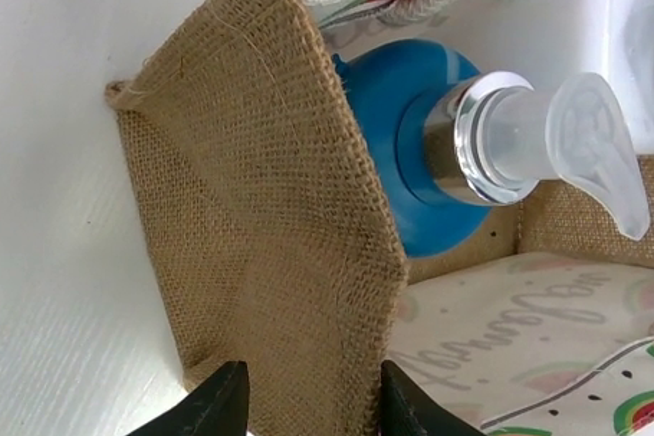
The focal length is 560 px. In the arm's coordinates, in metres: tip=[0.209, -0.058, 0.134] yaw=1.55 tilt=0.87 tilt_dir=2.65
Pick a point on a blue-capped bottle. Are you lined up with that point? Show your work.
Blue-capped bottle: at (462, 140)
Going straight down, the gripper lands at: (308, 375)
Gap right in the picture: about 0.015 m
Gap up in the picture: about 0.056 m
Picture right, in the arm's axes = (cos(yaw), sin(yaw)) = (cos(1.55), sin(1.55)) = (0.021, 1.000)
Picture up, in the arm's axes = (-sin(yaw), cos(yaw)) = (-1.000, 0.021)
Move = gap right * picture right + gap up * picture up = 0.015 * (0.021, 1.000) + 0.056 * (-1.000, 0.021) = (-0.056, 0.016) m
New position = tip + move = (0.209, -0.058) + (-0.056, 0.016) = (0.153, -0.042) m
Length of the move = sqrt((-0.056)^2 + 0.016^2) = 0.058 m
Lined up (within 0.02 m)? 0.058 >= 0.02, so no
